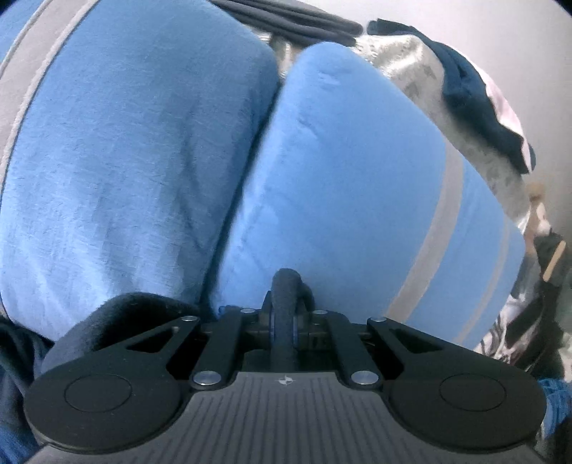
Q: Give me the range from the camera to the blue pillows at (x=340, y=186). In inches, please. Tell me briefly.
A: The distance from the camera to the blue pillows at (x=340, y=186) is 8.2 in.
